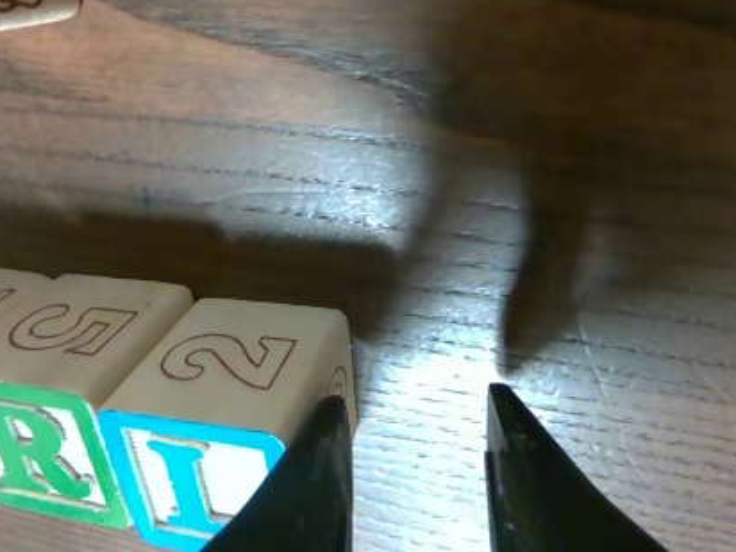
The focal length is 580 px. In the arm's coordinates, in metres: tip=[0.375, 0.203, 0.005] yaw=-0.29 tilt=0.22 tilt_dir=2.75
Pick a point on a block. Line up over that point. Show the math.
Block: pixel (208, 409)
Going straight down, the gripper lands at: (415, 383)
Gap right in the image ≈ -0.025 m
Gap up in the image ≈ 0.013 m, after correcting for the viewing angle (in raw pixels, the point is below the landing spot)
Image right, in the arm's axes = (cos(yaw), sin(yaw)) = (cos(-0.29), sin(-0.29)) = (0.958, -0.286)
Image up, in the arm's axes = (-sin(yaw), cos(yaw)) = (0.286, 0.958)
Move = gap right × image right + gap up × image up = -0.025 × (0.958, -0.286) + 0.013 × (0.286, 0.958) = (-0.020, 0.020) m
Target = tip + move = (0.375, 0.203) + (-0.020, 0.020) = (0.355, 0.223) m
Length of the move = √((-0.020)² + 0.020²) = 0.028 m
Lined up already (within 0.02 m)? 0.028 ≥ 0.02, so no
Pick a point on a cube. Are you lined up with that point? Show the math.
Cube: pixel (20, 383)
Going straight down, the gripper lands at: (415, 383)
Gap right in the image ≈ -0.054 m
Gap up in the image ≈ 0.014 m
Image right, in the arm's axes = (cos(yaw), sin(yaw)) = (cos(-0.29), sin(-0.29)) = (0.958, -0.286)
Image up, in the arm's axes = (-sin(yaw), cos(yaw)) = (0.286, 0.958)
Move = gap right × image right + gap up × image up = -0.054 × (0.958, -0.286) + 0.014 × (0.286, 0.958) = (-0.048, 0.029) m
Target = tip + move = (0.375, 0.203) + (-0.048, 0.029) = (0.327, 0.232) m
Length of the move = √((-0.048)² + 0.029²) = 0.056 m
Lined up (within 0.02 m)? 0.056 ≥ 0.02, so no
